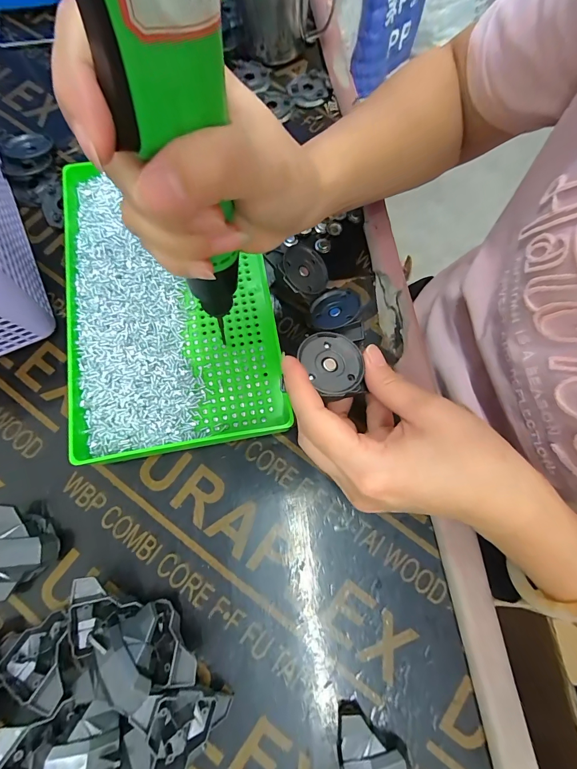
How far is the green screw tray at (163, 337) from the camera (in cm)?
27.9
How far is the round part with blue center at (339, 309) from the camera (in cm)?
27.9
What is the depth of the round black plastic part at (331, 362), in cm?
22.2
